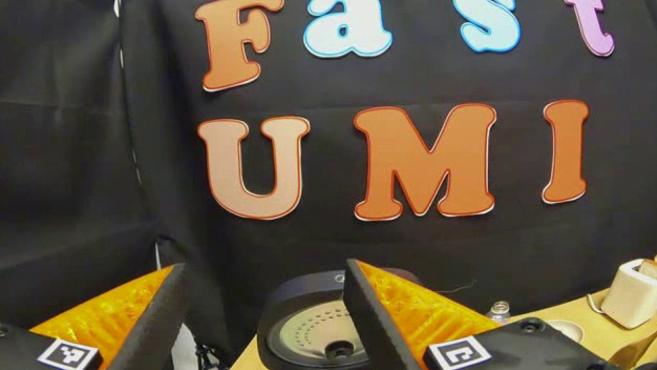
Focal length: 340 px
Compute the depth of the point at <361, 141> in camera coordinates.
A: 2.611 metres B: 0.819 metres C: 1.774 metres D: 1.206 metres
B
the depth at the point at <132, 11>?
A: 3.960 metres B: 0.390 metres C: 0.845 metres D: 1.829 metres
C
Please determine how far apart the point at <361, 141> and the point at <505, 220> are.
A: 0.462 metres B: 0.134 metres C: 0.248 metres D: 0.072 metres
A
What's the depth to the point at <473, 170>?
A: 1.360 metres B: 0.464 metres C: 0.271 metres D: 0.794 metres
D
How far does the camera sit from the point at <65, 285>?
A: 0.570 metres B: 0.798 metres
A
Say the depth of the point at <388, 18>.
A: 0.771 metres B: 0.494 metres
A
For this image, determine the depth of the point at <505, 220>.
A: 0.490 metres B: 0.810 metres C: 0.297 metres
B
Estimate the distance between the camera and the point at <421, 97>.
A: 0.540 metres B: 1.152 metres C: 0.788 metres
C
